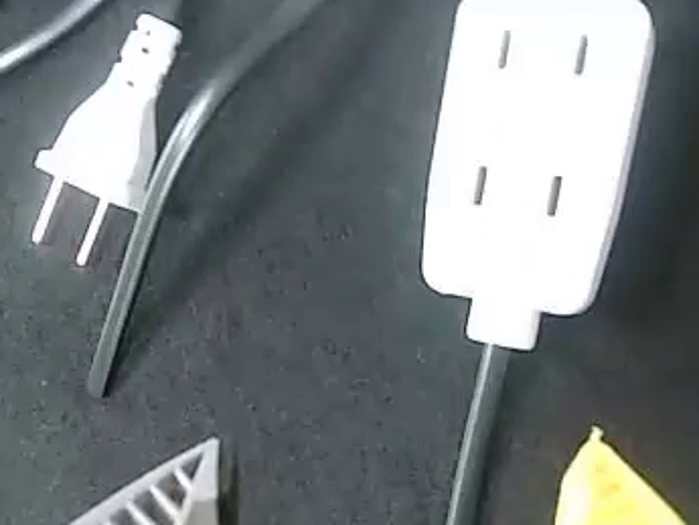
<question>Which object has the greater depth, the white socket block at (535,146) or pixel (246,116)? Answer in a sentence.</question>
<answer>That would be pixel (246,116).</answer>
<question>Camera-wise, pixel (527,321) or pixel (234,432), which is closer? Answer in a sentence.</question>
<answer>Pixel (527,321) sits closer.</answer>
<question>Any idea how far the white socket block at (535,146) is from the loose plug at (104,167), in centimetres? Answer in a sentence.</question>
<answer>I'd say 9cm.</answer>
<question>Tell me the distance from the viewpoint to the loose plug at (104,167). [centimetres] Tell me briefly.</question>
<answer>Roughly 19cm.</answer>
